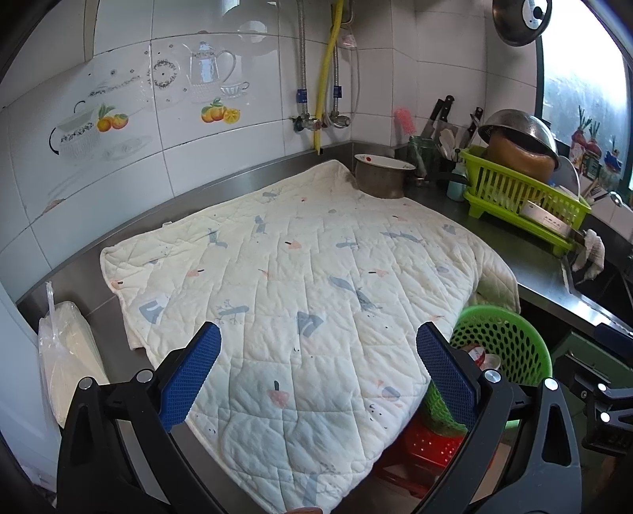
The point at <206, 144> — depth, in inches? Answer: 17.7 inches, roughly.
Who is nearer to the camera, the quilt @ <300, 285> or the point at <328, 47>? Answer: That would be the quilt @ <300, 285>.
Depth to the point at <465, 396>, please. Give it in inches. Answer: Its depth is about 2.4 inches.
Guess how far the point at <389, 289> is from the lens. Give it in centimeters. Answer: The point at <389, 289> sits about 37.8 centimeters away.
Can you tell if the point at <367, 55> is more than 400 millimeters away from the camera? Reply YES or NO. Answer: YES.
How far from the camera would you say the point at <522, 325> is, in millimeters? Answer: Somewhere near 366 millimeters.
